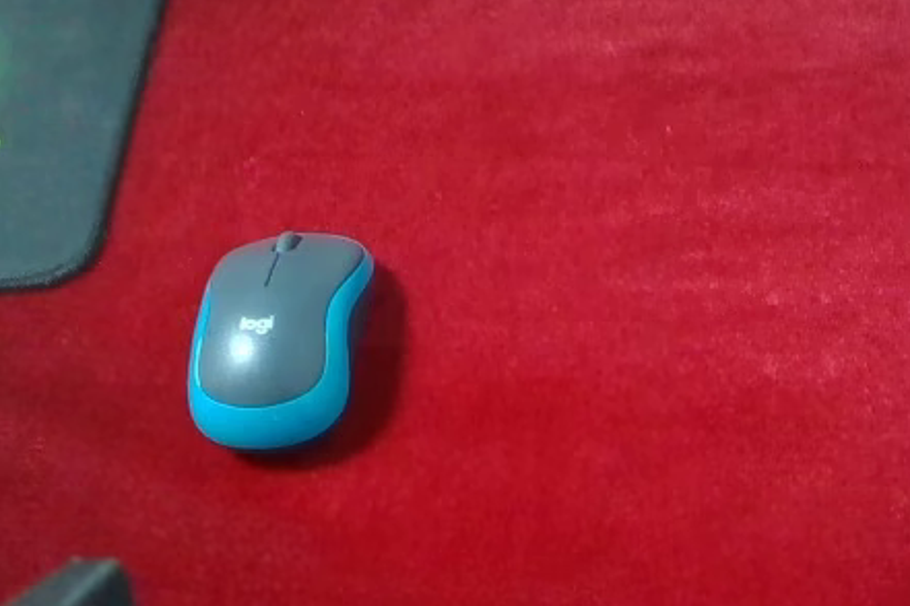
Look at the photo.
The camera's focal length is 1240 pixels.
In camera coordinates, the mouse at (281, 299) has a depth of 42.5 cm.
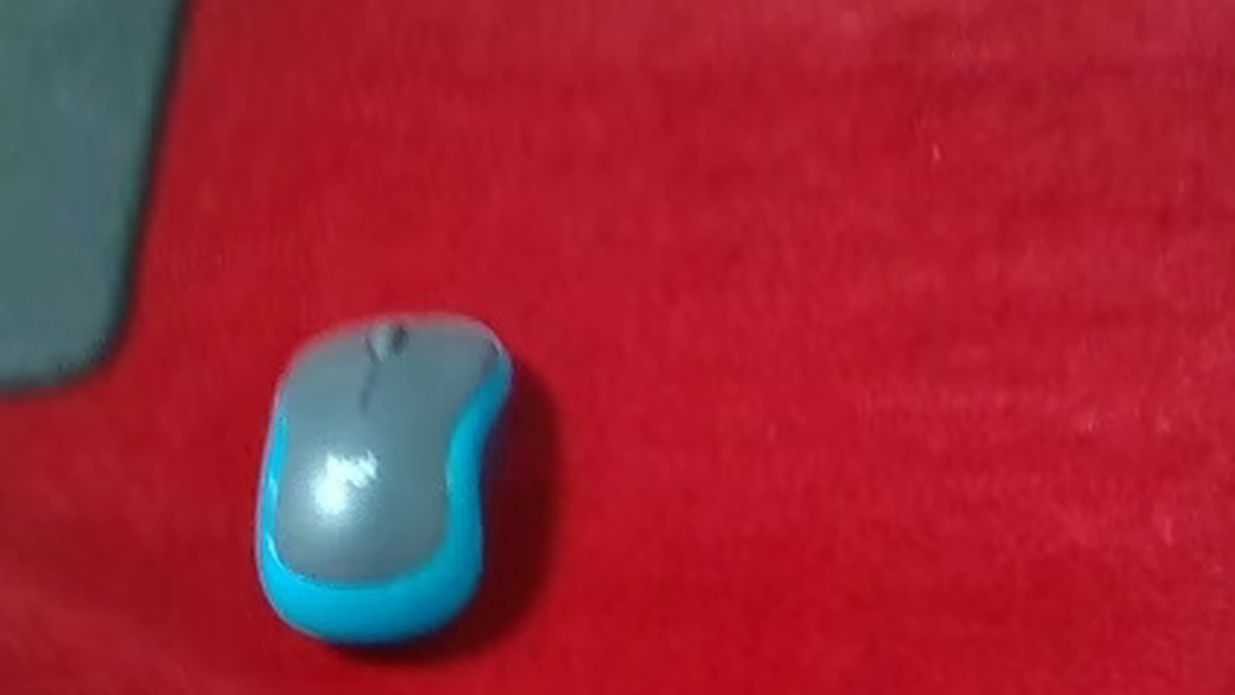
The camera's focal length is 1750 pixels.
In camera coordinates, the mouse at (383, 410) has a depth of 42.5 cm.
